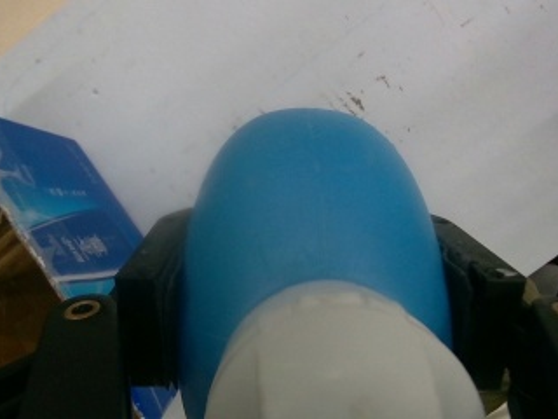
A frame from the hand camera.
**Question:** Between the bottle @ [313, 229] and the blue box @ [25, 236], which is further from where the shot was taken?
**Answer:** The blue box

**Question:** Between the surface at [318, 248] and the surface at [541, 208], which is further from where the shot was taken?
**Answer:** The surface at [541, 208]

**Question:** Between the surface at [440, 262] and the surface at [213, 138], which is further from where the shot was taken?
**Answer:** The surface at [213, 138]

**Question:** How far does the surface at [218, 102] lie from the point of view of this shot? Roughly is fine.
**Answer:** 38 centimeters

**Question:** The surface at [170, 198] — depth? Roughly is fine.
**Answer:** 38 centimeters

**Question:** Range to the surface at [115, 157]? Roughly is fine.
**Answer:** 38 centimeters

